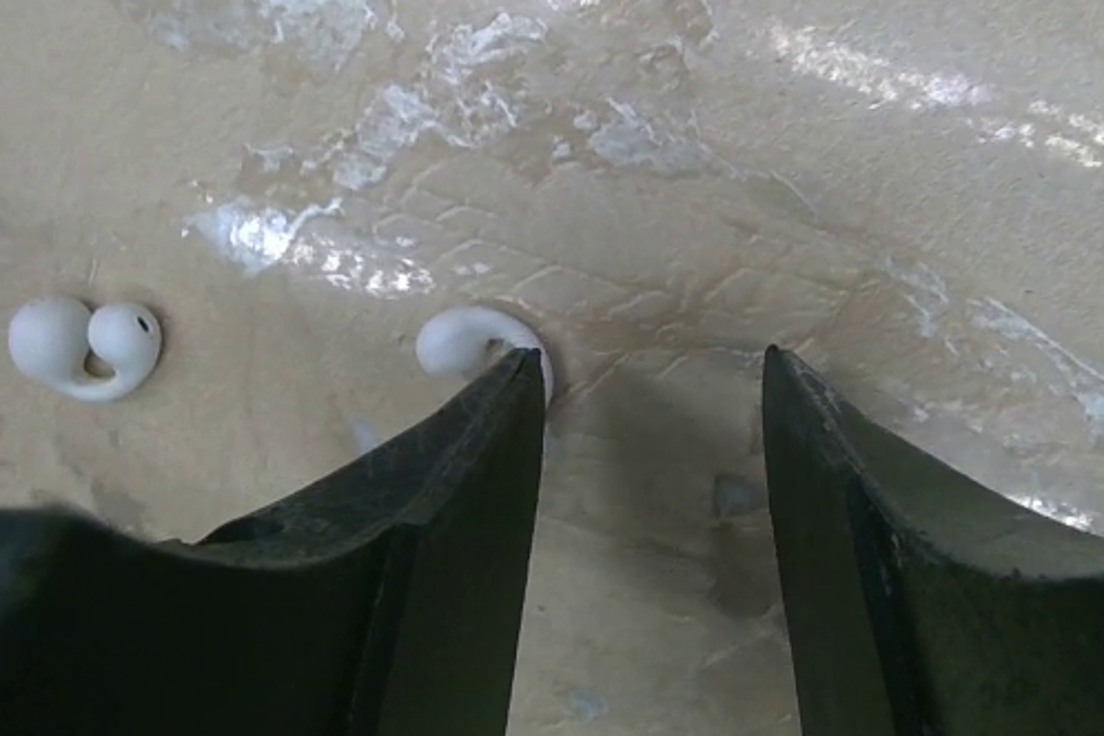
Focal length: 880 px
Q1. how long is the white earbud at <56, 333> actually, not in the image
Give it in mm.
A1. Somewhere around 27 mm.

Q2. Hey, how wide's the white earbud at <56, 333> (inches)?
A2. Just about 0.7 in.

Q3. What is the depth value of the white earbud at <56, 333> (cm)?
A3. The white earbud at <56, 333> sits about 17.2 cm away.

